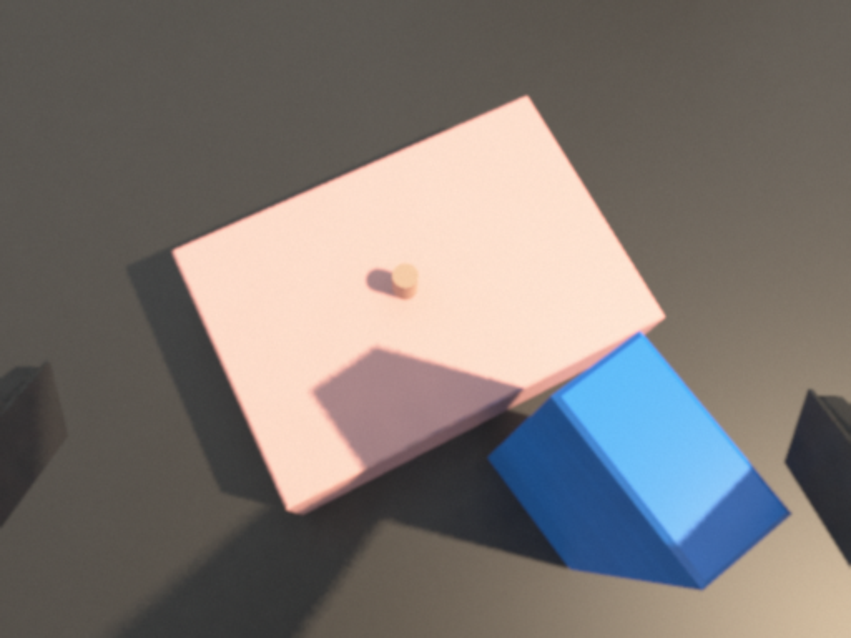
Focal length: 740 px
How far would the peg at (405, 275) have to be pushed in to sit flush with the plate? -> 0.007 m.
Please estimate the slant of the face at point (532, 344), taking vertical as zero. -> 90 degrees.
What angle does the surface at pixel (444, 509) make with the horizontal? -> 0 degrees.
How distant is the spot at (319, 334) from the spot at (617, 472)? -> 0.069 m.
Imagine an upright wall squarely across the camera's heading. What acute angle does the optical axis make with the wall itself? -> 17 degrees.
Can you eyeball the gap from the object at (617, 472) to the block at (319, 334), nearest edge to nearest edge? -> 0.005 m.
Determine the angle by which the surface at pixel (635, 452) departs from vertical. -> 90 degrees.
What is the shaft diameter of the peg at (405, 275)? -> 0.005 m.
